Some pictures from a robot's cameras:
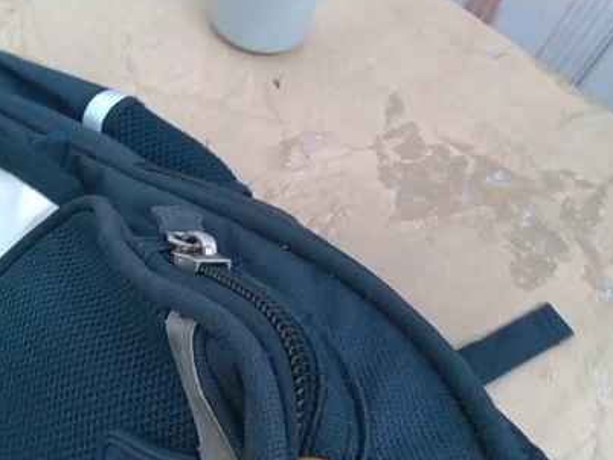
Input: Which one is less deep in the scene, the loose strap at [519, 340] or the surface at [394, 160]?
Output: The loose strap at [519, 340]
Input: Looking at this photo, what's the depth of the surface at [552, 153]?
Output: 46.0 cm
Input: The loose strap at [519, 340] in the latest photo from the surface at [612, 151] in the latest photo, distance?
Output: 21.2 cm
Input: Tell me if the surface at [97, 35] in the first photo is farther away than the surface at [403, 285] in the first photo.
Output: Yes
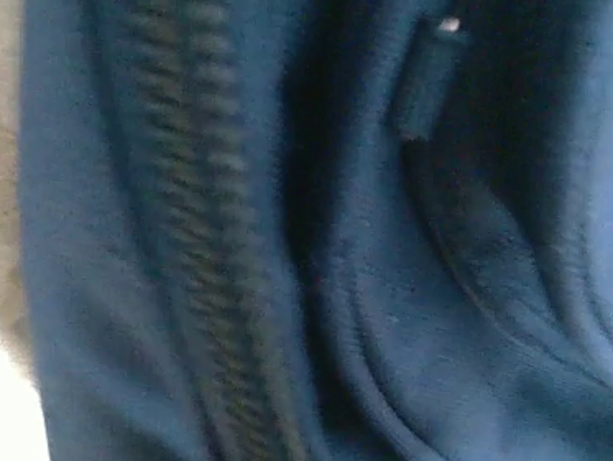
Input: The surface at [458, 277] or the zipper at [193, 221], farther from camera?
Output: The surface at [458, 277]
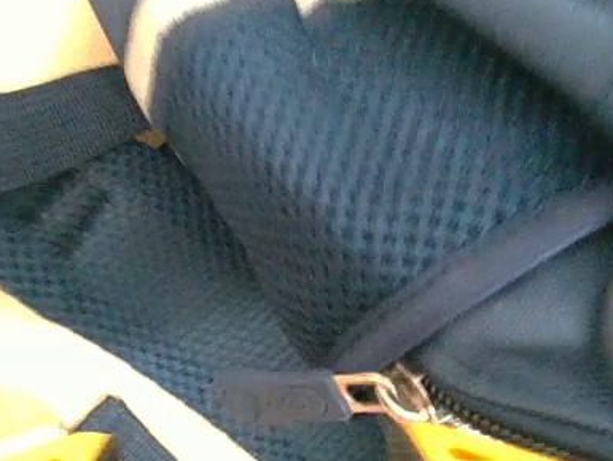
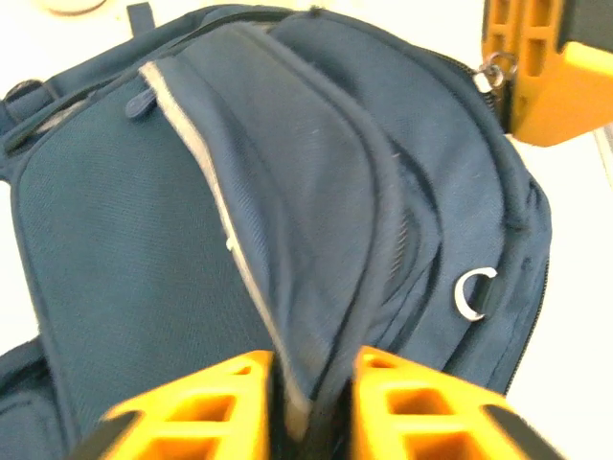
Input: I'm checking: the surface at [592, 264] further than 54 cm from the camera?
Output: No
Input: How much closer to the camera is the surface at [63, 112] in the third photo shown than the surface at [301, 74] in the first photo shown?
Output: 26.8 cm
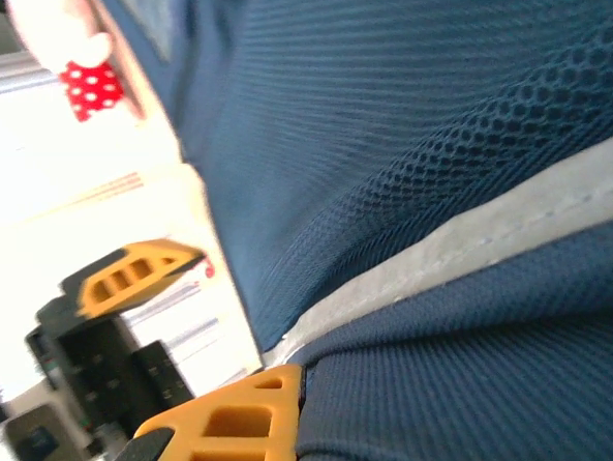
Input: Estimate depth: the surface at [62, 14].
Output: 46.5 cm
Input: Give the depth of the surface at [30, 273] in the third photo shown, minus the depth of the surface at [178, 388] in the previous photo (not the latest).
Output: 10.4 cm
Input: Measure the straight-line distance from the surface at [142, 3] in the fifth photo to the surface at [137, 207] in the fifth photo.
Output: 55.8 cm
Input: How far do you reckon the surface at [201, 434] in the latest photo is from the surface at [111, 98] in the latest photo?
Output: 53.5 cm
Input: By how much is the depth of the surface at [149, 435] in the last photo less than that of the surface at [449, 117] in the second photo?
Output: 3.4 cm
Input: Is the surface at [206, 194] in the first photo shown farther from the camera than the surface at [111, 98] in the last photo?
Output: No
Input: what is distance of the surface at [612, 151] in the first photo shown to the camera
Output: 48.1 cm
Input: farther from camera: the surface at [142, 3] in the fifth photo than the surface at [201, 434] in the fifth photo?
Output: Yes
